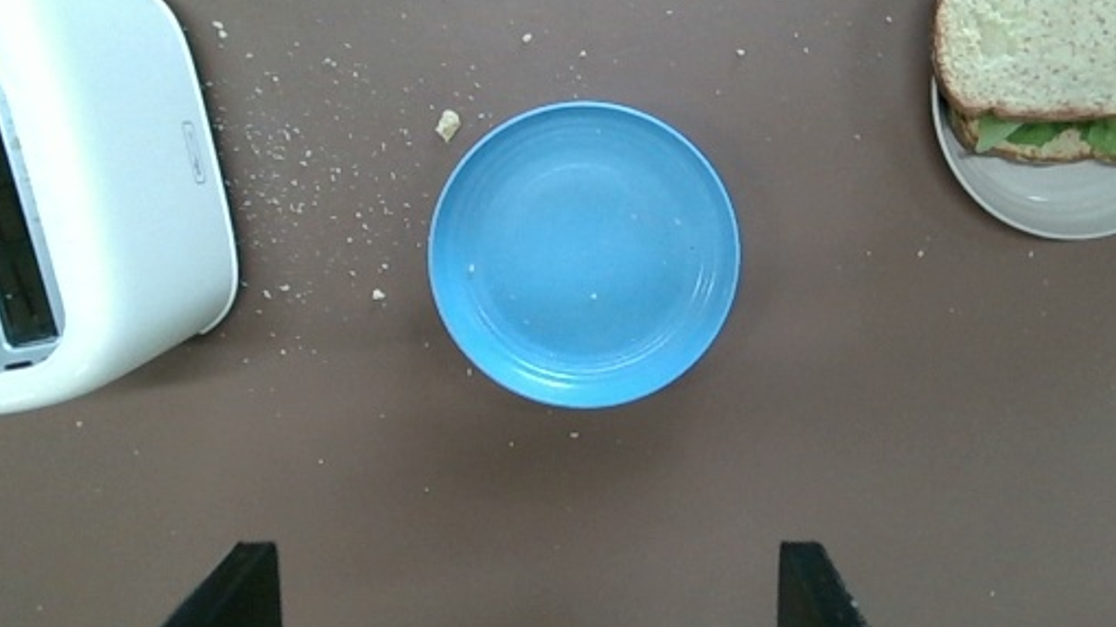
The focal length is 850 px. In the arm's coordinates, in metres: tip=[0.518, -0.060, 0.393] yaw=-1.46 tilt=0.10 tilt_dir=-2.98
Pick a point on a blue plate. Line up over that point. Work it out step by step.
Blue plate: pixel (584, 254)
Going straight down, the gripper lands at: (567, 223)
Error right in the image: about 0.011 m
Error up in the image: about -0.020 m
Image right, in the arm's axes = (cos(yaw), sin(yaw)) = (cos(-1.46), sin(-1.46)) = (0.111, -0.994)
Image up, in the arm's axes = (-sin(yaw), cos(yaw)) = (0.994, 0.111)
Move = error right * image right + error up * image up = 0.011 * (0.111, -0.994) + (-0.020) * (0.994, 0.111) = (-0.019, -0.013) m
Target = tip + move = (0.518, -0.060) + (-0.019, -0.013) = (0.499, -0.073) m
Length of the move = sqrt((-0.019)^2 + (-0.013)^2) = 0.023 m
Lined up to begin with (within 0.02 m)? 0.023 >= 0.02, so no
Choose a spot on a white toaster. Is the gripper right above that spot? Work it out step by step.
White toaster: pixel (31, 175)
Going straight down, the gripper lands at: (567, 223)
Error right in the image: about -0.241 m
Error up in the image: about 0.055 m
Image right, in the arm's axes = (cos(yaw), sin(yaw)) = (cos(-1.46), sin(-1.46)) = (0.111, -0.994)
Image up, in the arm's axes = (-sin(yaw), cos(yaw)) = (0.994, 0.111)
Move = error right * image right + error up * image up = -0.241 * (0.111, -0.994) + 0.055 * (0.994, 0.111) = (0.028, 0.246) m
Target = tip + move = (0.518, -0.060) + (0.028, 0.246) = (0.546, 0.186) m
Length of the move = sqrt(0.028^2 + 0.246^2) = 0.248 m
Lined up (within 0.02 m)? 0.248 >= 0.02, so no
